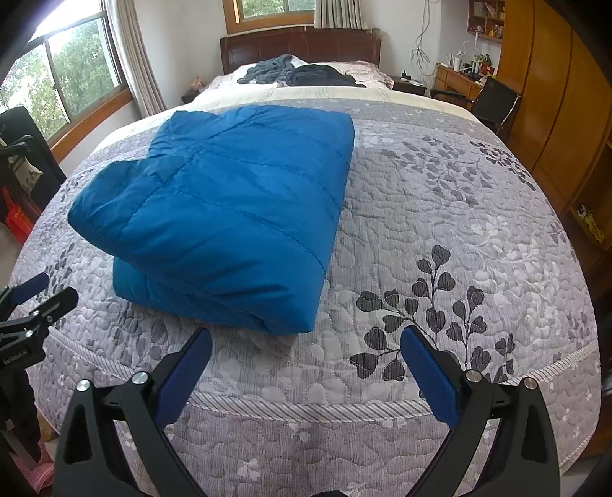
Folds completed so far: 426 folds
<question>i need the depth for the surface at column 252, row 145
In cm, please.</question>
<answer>20.2 cm.</answer>
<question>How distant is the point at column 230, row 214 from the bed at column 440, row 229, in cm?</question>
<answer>24.1 cm.</answer>
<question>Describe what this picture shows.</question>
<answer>A robot's gripper reaches over a large bed with a grey leaf-patterned cover and a puffy blue item on it, in a bedroom with windows and wooden cabinets.</answer>
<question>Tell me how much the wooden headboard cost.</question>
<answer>Can't tell from the photo.</answer>
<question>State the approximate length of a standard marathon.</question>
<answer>A standard marathon is about 42.2 kilometres long.</answer>
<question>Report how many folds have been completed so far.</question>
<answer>426 folds.</answer>
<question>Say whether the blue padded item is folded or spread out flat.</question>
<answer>Folded.</answer>
